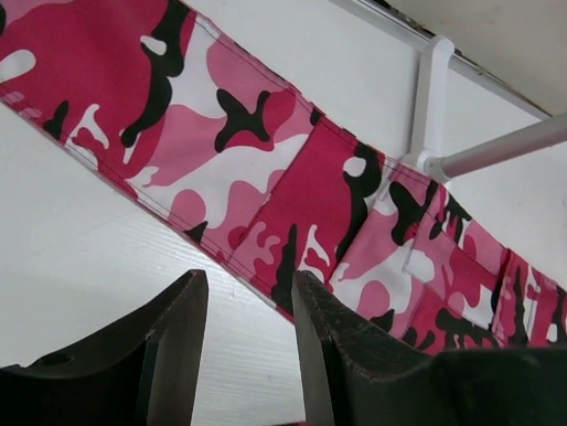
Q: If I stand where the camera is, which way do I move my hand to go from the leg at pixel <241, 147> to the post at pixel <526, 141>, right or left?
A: right
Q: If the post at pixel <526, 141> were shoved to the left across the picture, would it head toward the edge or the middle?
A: the middle
